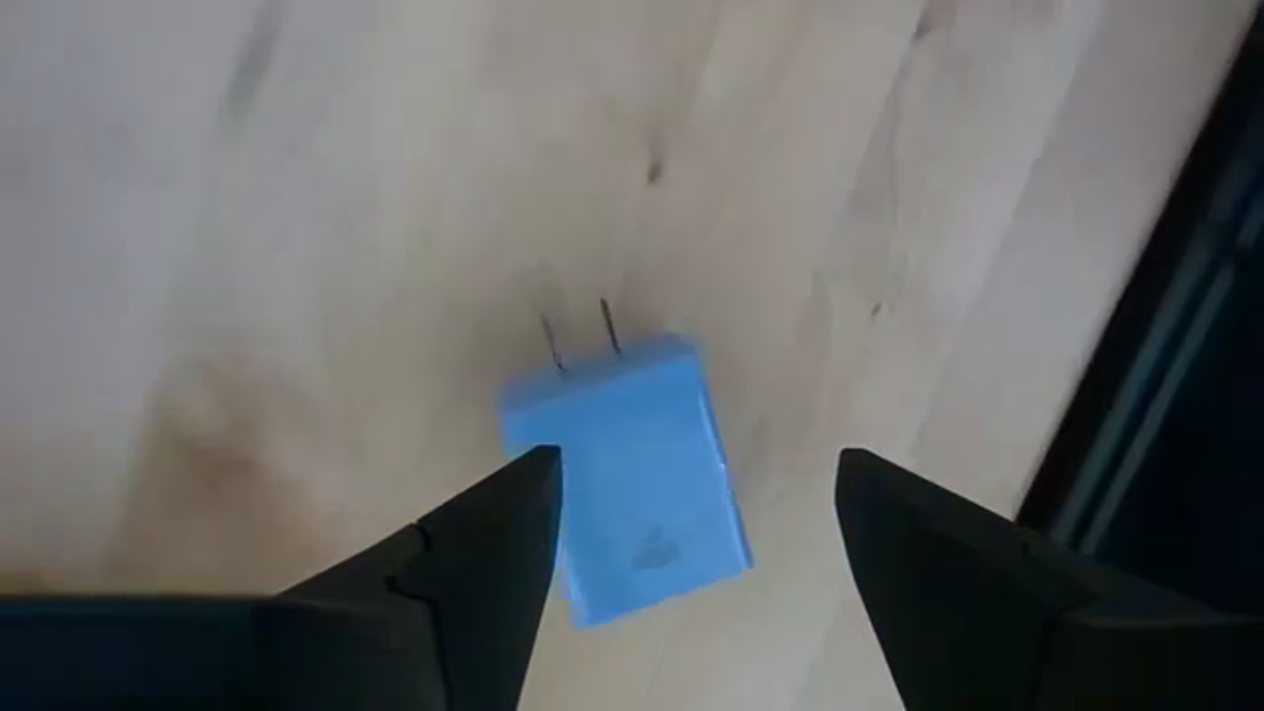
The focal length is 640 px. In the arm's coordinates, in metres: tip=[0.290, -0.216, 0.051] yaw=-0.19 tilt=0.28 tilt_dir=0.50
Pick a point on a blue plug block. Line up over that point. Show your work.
Blue plug block: at (632, 484)
Where the gripper would land: (650, 422)
Error right in the image ≈ -0.004 m
Error up in the image ≈ -0.015 m
Image right, in the arm's axes = (cos(yaw), sin(yaw)) = (cos(-0.19), sin(-0.19)) = (0.982, -0.189)
Image up, in the arm's axes = (-sin(yaw), cos(yaw)) = (0.189, 0.982)
Move = error right × image right + error up × image up = -0.004 × (0.982, -0.189) + (-0.015) × (0.189, 0.982) = (-0.007, -0.014) m
Target = tip + move = (0.290, -0.216) + (-0.007, -0.014) = (0.283, -0.230) m
Distance to move = √((-0.007)² + (-0.014)²) = 0.016 m
Lined up already (within 0.02 m)? 0.016 < 0.02, so yes
